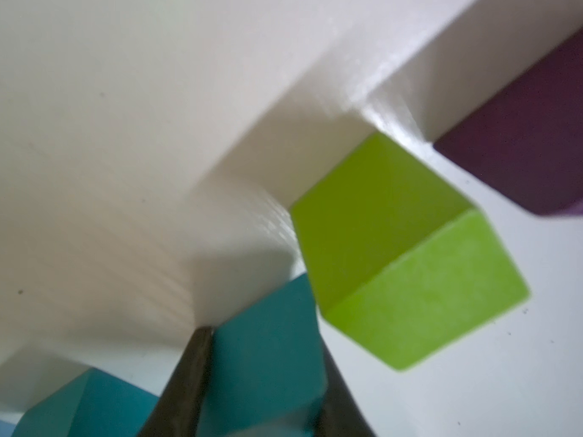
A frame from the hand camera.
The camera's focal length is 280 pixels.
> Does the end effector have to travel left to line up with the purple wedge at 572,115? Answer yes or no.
No
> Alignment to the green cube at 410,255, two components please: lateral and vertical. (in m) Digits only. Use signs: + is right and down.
[0.024, -0.058]
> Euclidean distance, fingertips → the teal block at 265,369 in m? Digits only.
0.025
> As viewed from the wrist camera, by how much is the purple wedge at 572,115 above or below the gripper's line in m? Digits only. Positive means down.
-0.075
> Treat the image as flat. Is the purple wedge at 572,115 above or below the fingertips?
Above
